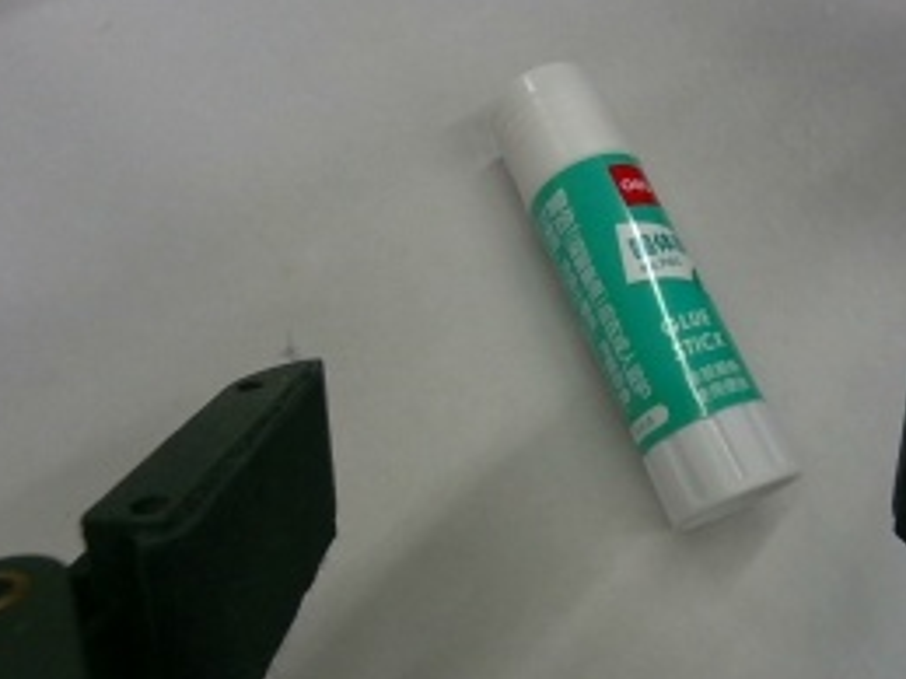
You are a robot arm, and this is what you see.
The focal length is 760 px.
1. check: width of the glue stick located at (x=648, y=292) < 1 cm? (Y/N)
N
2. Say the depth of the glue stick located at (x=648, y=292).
13.9 cm
